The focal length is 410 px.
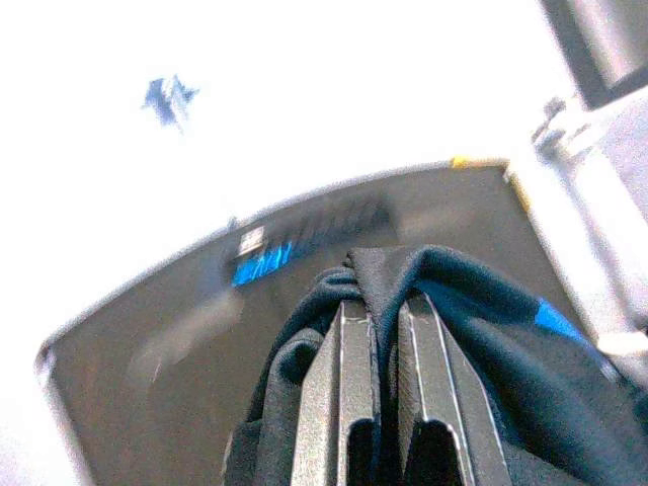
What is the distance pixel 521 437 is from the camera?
0.317 ft

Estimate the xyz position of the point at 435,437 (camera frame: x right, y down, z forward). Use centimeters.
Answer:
(1.8, 3.2, 6.6)

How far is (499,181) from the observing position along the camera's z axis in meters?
0.398

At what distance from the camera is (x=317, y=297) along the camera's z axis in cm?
10.3

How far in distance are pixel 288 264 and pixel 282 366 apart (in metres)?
0.244

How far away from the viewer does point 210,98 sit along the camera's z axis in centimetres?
50.1

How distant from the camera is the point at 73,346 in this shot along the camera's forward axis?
27.8 centimetres

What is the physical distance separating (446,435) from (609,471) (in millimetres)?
57

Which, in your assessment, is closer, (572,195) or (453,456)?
(453,456)

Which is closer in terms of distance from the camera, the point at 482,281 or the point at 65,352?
the point at 482,281

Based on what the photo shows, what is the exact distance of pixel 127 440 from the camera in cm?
27.9

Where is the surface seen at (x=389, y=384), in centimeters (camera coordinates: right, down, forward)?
(1.2, 2.8, 8.2)

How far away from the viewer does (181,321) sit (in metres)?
0.301

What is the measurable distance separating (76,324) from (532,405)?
0.289m

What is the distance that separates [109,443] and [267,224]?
0.188 metres

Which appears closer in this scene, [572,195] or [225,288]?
[225,288]

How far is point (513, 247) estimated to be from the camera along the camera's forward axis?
38.3 cm
